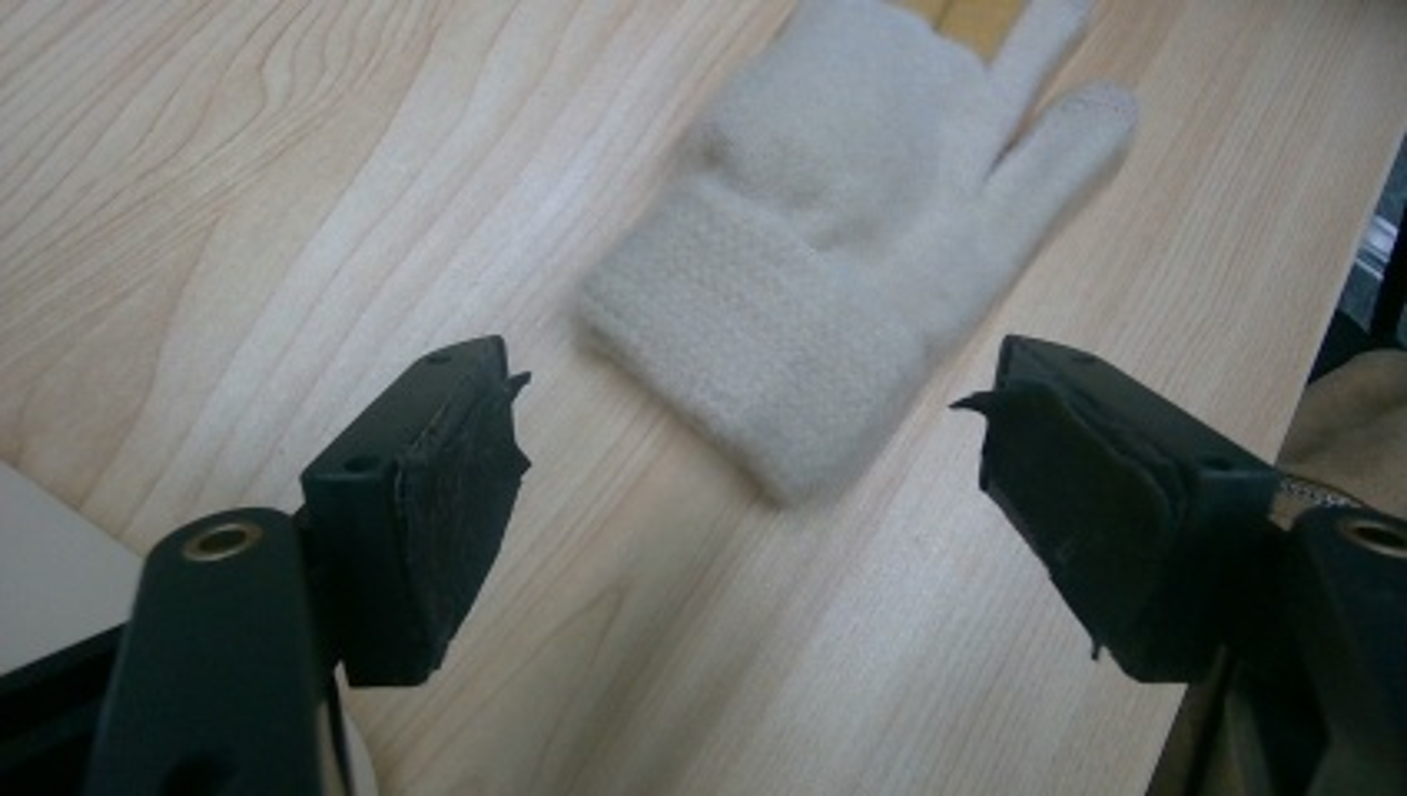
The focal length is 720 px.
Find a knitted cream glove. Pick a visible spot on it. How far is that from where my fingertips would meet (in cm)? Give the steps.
Where the fingertips would meet: pixel (735, 367), depth: about 10.8 cm
Knitted cream glove: pixel (834, 240), depth: about 17.4 cm
Ahead = object depth - fingertip depth = 17.4 - 10.8 = 6.6 cm
Right of the fingertips: about 2.7 cm
Down from the fingertips: about -3.4 cm
Straight-line distance = sqrt(ahead^2 + right^2 + down^2) = sqrt(6.6^2 + 2.7^2 + (-3.4)^2) = 7.9 cm
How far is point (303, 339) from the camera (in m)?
0.17
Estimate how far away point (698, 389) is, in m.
0.16
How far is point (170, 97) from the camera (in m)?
0.19
